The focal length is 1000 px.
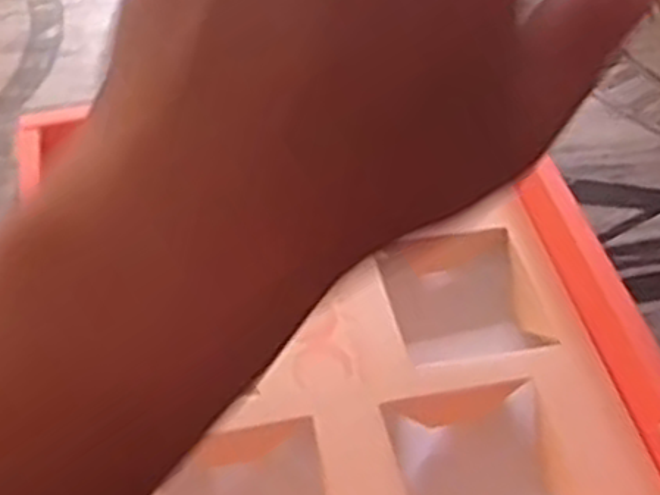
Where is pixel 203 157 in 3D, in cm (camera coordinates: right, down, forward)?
(-2.4, -1.7, 18.8)

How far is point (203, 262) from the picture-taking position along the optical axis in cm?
18.9

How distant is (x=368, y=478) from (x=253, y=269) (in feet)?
1.142

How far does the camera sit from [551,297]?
59.8cm

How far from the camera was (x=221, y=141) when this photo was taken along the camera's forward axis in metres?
0.188

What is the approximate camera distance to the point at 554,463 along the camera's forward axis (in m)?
0.544

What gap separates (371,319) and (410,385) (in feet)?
0.149

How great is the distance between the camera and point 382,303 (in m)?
0.582

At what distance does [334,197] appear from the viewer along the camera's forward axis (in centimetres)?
19.5

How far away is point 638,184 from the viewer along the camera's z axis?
0.693m

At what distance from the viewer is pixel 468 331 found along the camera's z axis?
24.16 inches

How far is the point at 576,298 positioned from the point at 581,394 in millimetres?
58

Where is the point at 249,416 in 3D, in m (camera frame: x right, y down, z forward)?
(-0.045, 0.090, 0.539)

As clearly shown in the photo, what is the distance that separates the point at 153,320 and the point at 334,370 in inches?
14.65

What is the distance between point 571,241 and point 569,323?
0.160 ft

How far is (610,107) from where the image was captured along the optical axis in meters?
0.741

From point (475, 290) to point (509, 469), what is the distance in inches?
4.61

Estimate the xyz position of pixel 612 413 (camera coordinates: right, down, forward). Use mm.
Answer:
(147, 87, 549)
